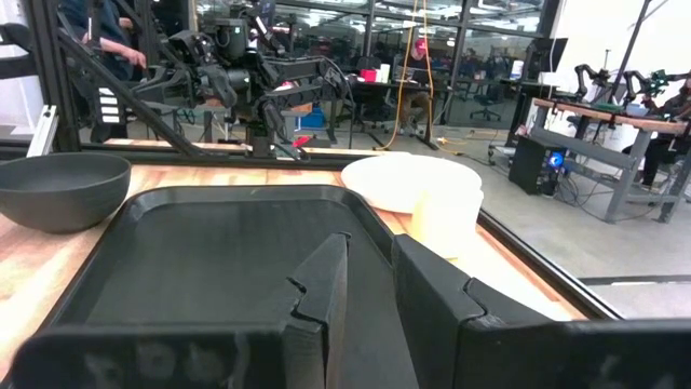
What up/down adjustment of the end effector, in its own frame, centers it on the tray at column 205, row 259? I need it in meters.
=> down 0.159 m
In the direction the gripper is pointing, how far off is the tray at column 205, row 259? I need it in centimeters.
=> around 26.1 cm
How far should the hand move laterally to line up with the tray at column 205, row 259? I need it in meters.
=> left 0.172 m
